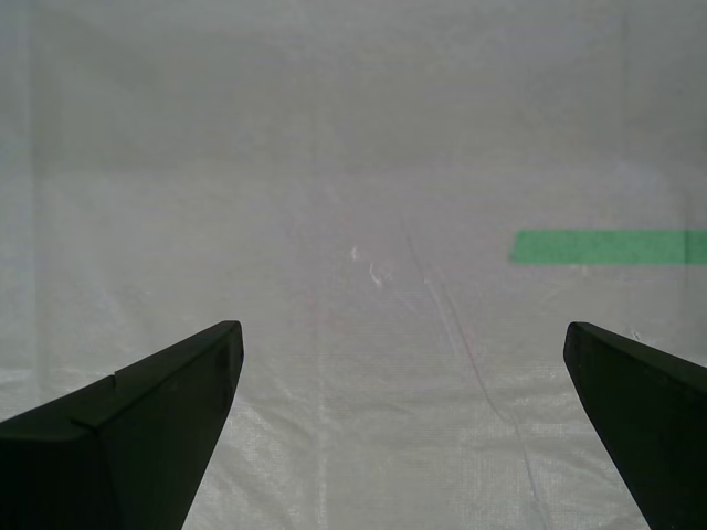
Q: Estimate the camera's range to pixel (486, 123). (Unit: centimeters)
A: It's 24.4 centimeters away.
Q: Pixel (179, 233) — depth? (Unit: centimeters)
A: Looks like 25.7 centimeters.
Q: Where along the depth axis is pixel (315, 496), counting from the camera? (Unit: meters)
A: Around 0.251 meters.
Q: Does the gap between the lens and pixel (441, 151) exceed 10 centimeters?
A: Yes.
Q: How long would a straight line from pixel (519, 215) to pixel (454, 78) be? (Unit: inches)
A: They're about 3.4 inches apart.
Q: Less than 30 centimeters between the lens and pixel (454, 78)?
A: Yes.
